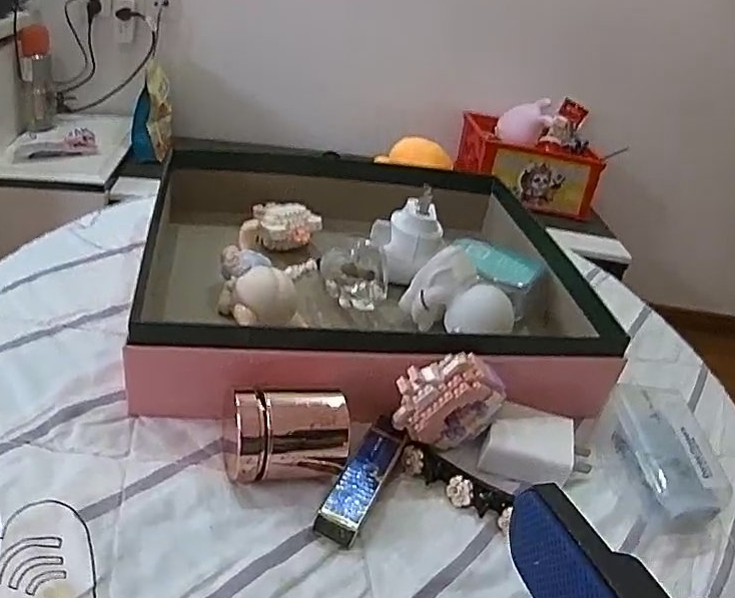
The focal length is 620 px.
Query: Give the depth of the white charger at [530, 454] relative to the camera.
Options: 18.3 cm | 51.8 cm | 87.0 cm | 30.8 cm
Result: 30.8 cm
Query: In this picture, how far from the camera is the pink box at [364, 379]?
Options: 51.2 cm | 11.8 cm | 31.4 cm | 19.2 cm
Result: 31.4 cm
Query: Kindly provide the distance between the blue glitter case at [356, 489] and the black hair clip at [465, 489].
Options: 0.5 cm | 5.6 cm | 1.2 cm | 2.6 cm
Result: 5.6 cm
Query: I want to know how far the pink brick model at [450, 399] is from the white charger at [530, 454].
Options: 3.6 cm | 9.2 cm | 5.8 cm | 14.7 cm
Result: 5.8 cm
Query: Does the pink brick model at [450, 399] or the point at [39, 527] sit farther from the camera?
Options: the pink brick model at [450, 399] | the point at [39, 527]
Result: the pink brick model at [450, 399]
